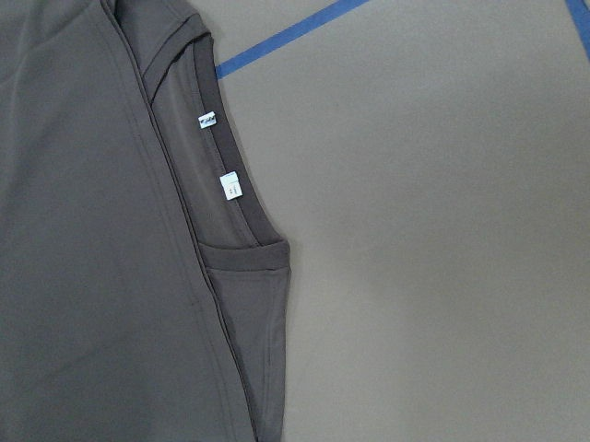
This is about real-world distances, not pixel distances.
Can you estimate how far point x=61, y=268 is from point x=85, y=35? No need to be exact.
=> Roughly 204mm.
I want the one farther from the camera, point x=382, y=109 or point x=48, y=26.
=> Point x=48, y=26.
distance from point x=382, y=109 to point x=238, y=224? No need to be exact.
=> Roughly 131mm.
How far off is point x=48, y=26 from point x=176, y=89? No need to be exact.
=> Roughly 151mm.
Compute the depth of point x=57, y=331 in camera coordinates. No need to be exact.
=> Roughly 382mm.
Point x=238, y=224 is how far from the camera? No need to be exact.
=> Roughly 318mm.
